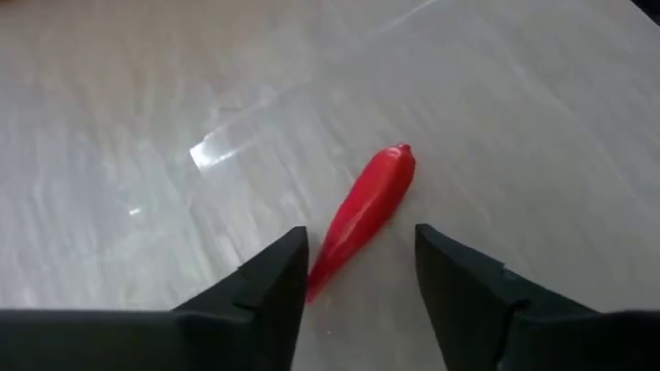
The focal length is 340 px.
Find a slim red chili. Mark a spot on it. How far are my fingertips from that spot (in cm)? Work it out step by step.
Where the fingertips would meet: pixel (363, 247), depth ≈ 11.0 cm
Slim red chili: pixel (365, 210), depth ≈ 9.5 cm
Forward = object depth - fingertip depth = 9.5 - 11.0 = -1.5 cm
Right of the fingertips ≈ -0.1 cm
Down from the fingertips ≈ -1.3 cm
Distance = √(forward² + right² + down²) = √((-1.5)² + (-0.1)² + (-1.3)²) = 2.0 cm
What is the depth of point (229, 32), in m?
0.128
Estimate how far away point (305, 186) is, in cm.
10.7
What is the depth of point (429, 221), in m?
0.100
